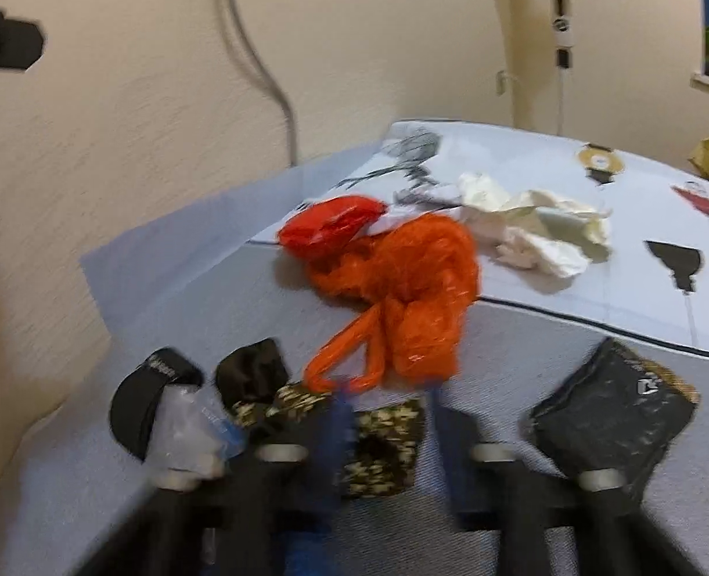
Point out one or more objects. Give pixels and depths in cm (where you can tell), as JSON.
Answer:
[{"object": "black pouch", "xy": [614, 418], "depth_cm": 12.3}, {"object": "orange plastic bag", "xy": [410, 279], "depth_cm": 17.7}, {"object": "leopard-print wrapper", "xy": [381, 443], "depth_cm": 10.4}, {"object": "red wrapper", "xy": [329, 222], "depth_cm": 21.7}, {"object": "black band", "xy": [143, 395]}]

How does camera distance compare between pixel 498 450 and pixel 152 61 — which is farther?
pixel 152 61

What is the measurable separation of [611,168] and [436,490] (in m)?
0.392

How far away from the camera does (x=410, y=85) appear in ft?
1.649

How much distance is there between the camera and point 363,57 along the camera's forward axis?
389 mm

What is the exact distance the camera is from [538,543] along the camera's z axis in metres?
0.046

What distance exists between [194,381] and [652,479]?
0.234m

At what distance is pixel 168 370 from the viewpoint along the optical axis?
0.557 ft

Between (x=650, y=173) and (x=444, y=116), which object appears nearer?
(x=650, y=173)

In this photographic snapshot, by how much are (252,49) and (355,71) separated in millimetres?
167

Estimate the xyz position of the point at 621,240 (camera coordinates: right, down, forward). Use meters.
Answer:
(0.211, -0.040, 0.226)

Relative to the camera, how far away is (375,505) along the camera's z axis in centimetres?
12.4

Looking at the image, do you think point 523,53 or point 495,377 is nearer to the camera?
point 495,377

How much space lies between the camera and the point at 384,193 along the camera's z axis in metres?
0.345

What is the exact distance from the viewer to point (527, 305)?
19.5 centimetres

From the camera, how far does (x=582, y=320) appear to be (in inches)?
6.94

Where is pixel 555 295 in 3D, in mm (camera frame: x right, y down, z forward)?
(124, 4, 196)

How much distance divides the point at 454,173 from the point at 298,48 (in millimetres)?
215
